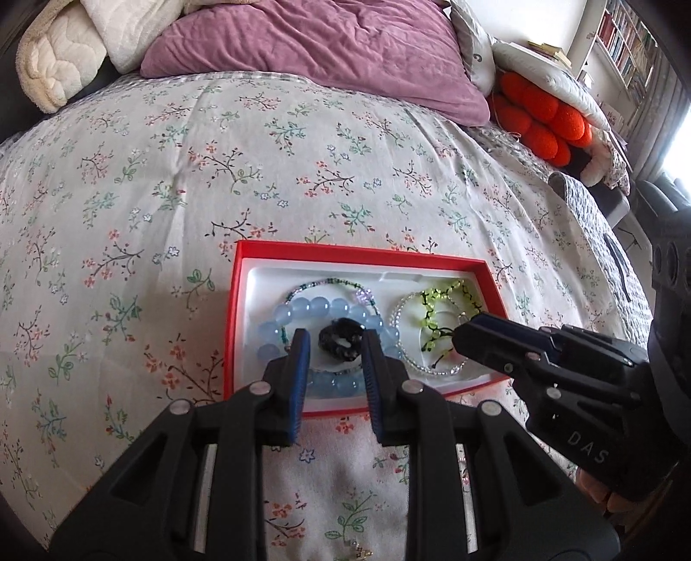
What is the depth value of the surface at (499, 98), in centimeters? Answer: Somewhere near 59.5 cm.
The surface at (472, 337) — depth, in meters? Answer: Its depth is about 0.122 m.
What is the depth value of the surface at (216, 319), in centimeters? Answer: About 16.4 cm.
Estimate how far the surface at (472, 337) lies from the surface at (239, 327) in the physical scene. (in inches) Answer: They're about 4.7 in apart.
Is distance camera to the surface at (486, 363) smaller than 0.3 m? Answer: yes
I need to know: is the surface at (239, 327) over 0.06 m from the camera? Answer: yes
